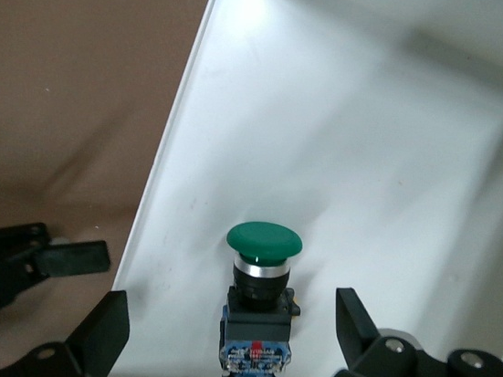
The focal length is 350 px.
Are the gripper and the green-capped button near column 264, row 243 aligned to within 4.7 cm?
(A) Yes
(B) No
(A)
